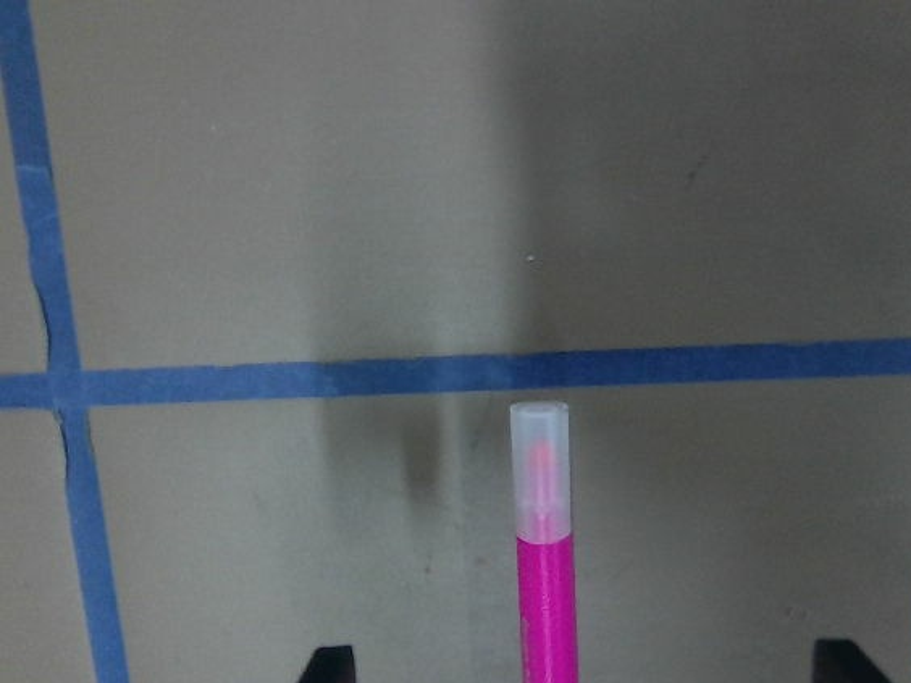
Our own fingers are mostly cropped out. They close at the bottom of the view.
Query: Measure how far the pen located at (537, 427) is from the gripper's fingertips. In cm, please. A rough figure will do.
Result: 6cm.
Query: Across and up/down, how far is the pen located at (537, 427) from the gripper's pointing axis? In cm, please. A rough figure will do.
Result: Left 1cm and up 4cm.
